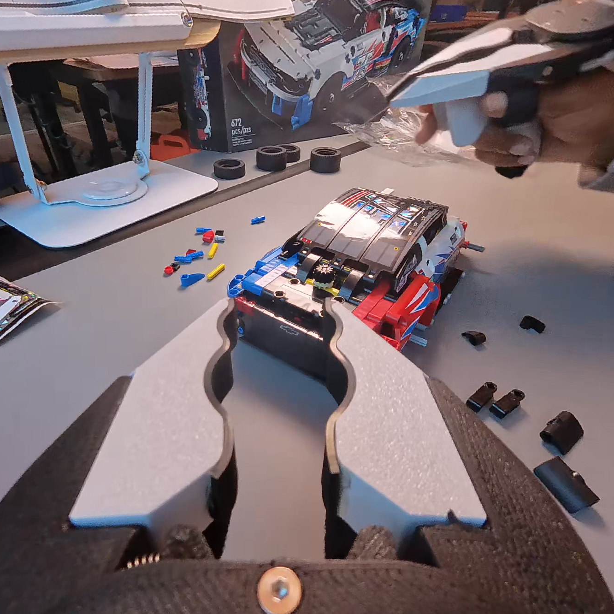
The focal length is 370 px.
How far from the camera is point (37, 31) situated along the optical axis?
288 millimetres

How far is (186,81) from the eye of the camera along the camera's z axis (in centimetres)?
55.2

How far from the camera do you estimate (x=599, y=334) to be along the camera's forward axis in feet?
0.95

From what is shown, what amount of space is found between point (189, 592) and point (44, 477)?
0.04 metres

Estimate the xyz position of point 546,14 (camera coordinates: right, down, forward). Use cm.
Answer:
(17.3, -21.2, 30.7)

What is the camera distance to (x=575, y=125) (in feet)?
1.03

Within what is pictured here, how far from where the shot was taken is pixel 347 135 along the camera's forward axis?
0.69 metres

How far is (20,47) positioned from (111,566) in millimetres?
390

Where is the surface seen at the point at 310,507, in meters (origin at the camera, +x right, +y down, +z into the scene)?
(0.001, 0.098, 0.172)

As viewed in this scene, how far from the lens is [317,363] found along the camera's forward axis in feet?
0.74

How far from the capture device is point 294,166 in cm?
56.0

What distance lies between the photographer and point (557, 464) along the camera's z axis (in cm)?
19.2

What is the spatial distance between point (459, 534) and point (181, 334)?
83mm

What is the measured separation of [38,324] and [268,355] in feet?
0.57

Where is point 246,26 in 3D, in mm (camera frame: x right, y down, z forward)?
(-84, -366, 521)

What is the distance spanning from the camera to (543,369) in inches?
10.12

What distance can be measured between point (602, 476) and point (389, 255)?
0.16 meters
